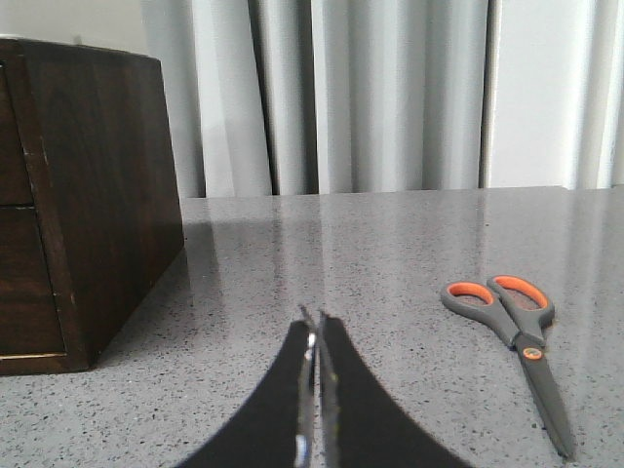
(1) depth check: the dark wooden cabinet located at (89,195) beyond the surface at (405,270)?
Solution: No.
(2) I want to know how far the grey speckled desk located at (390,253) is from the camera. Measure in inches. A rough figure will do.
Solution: Approximately 20 in.
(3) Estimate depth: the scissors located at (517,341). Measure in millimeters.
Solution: Approximately 316 mm.
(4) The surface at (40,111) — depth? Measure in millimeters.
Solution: Approximately 272 mm.
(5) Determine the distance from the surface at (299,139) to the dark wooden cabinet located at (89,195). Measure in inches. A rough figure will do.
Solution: Approximately 18 in.
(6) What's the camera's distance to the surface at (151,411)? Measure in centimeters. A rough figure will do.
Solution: Approximately 28 cm.
